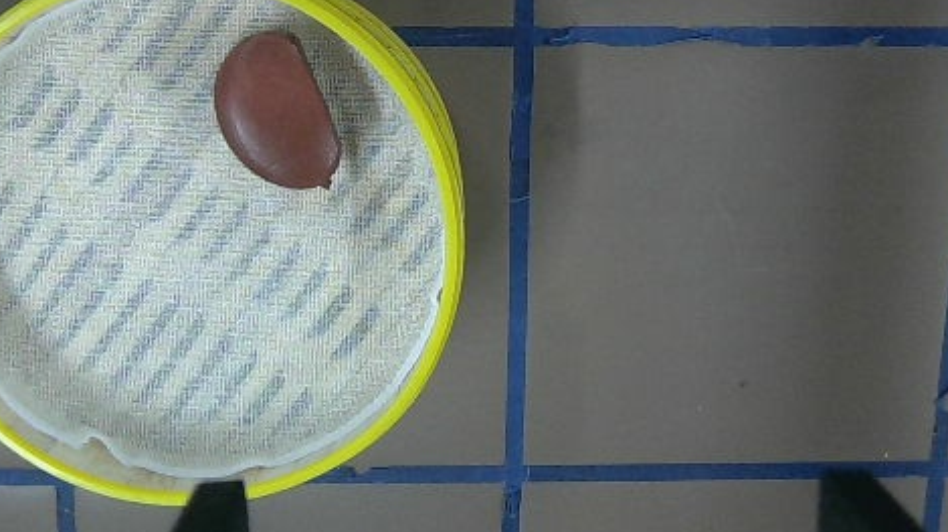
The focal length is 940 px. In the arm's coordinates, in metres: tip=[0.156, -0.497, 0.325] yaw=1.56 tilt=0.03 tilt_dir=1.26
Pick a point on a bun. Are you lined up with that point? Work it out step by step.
Bun: at (277, 112)
Going straight down, the gripper lands at: (464, 201)
Gap right in the picture ≈ -0.076 m
Gap up in the picture ≈ 0.055 m
Picture right, in the arm's axes = (cos(yaw), sin(yaw)) = (cos(1.56), sin(1.56)) = (0.011, 1.000)
Picture up, in the arm's axes = (-sin(yaw), cos(yaw)) = (-1.000, 0.011)
Move = gap right * picture right + gap up * picture up = -0.076 * (0.011, 1.000) + 0.055 * (-1.000, 0.011) = (-0.056, -0.075) m
Goal = tip + move = (0.156, -0.497) + (-0.056, -0.075) = (0.100, -0.572) m
Distance to move = sqrt((-0.056)^2 + (-0.075)^2) = 0.094 m
Lined up (within 0.02 m)? 0.094 >= 0.02, so no
